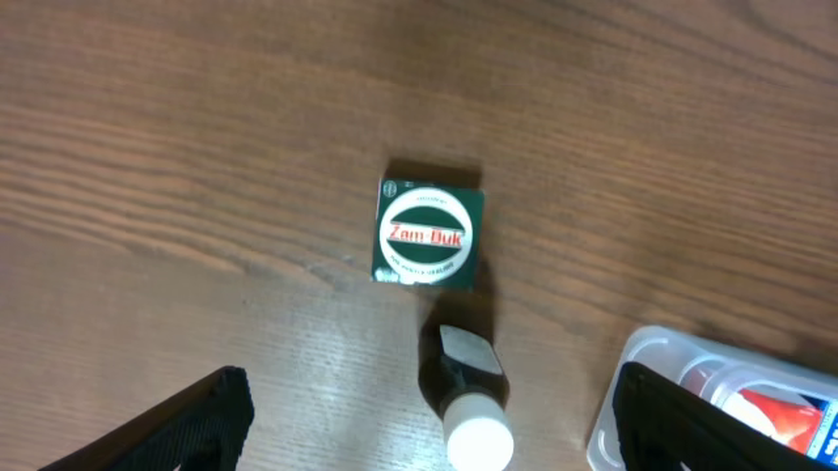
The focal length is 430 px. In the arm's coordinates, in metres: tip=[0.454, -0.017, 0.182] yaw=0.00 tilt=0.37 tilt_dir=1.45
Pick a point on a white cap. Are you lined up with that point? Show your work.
White cap: at (475, 425)
Spot straight below the gripper: (408, 267)
Offset right in the picture ~ 0.028 m
Offset up in the picture ~ -0.054 m
Picture right, in the arm's axes = (cos(yaw), sin(yaw)) = (cos(0.00), sin(0.00)) = (1.000, 0.000)
Picture up, in the arm's axes = (-sin(yaw), cos(yaw)) = (0.000, 1.000)
Move = offset right * picture right + offset up * picture up = 0.028 * (1.000, 0.000) + (-0.054) * (0.000, 1.000) = (0.028, -0.054) m
Target = tip + move = (0.454, -0.017) + (0.028, -0.054) = (0.482, -0.071) m
Length of the move = sqrt(0.028**2 + (-0.054)**2) = 0.061 m
Lined up (within 0.02 m)? 0.061 >= 0.02, so no
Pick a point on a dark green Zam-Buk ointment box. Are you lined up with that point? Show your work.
Dark green Zam-Buk ointment box: at (428, 220)
Spot straight below the gripper: (408, 267)
Offset right in the picture ~ 0.012 m
Offset up in the picture ~ 0.029 m
Picture right, in the arm's axes = (cos(yaw), sin(yaw)) = (cos(0.00), sin(0.00)) = (1.000, 0.000)
Picture up, in the arm's axes = (-sin(yaw), cos(yaw)) = (0.000, 1.000)
Move = offset right * picture right + offset up * picture up = 0.012 * (1.000, 0.000) + 0.029 * (0.000, 1.000) = (0.012, 0.029) m
Target = tip + move = (0.454, -0.017) + (0.012, 0.029) = (0.466, 0.012) m
Length of the move = sqrt(0.012**2 + 0.029**2) = 0.031 m
Lined up (within 0.02 m)? 0.031 >= 0.02, so no
